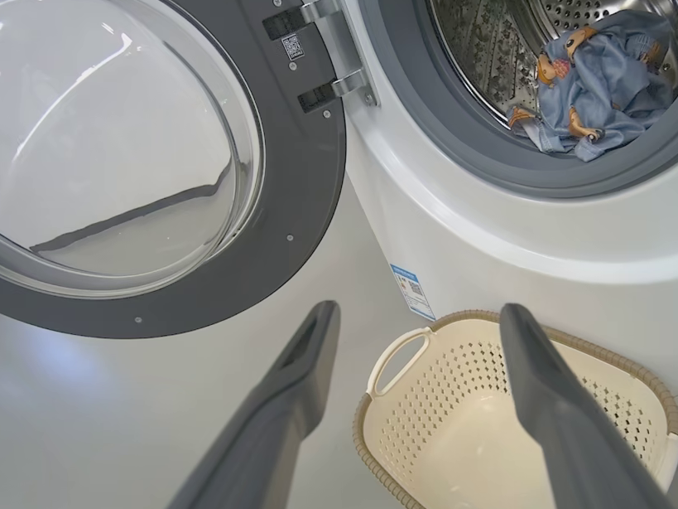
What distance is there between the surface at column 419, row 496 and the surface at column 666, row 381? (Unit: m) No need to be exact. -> 0.29 metres.
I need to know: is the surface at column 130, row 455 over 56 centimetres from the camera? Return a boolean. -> True
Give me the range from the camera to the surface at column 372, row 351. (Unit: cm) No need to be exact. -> 68 centimetres.
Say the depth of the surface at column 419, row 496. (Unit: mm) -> 452 millimetres.
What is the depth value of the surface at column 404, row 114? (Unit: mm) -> 415 millimetres.
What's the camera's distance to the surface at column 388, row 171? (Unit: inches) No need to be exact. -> 18 inches.
